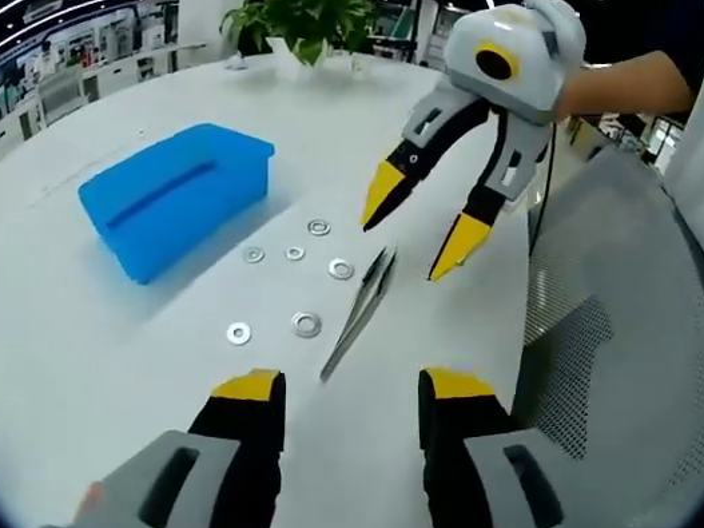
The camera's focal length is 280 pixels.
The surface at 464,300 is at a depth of 21 cm.
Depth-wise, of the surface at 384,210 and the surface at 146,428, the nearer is the surface at 146,428.
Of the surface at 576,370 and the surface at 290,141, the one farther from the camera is the surface at 290,141.
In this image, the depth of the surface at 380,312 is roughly 19 cm.
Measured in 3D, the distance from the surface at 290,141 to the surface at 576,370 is 42 cm.
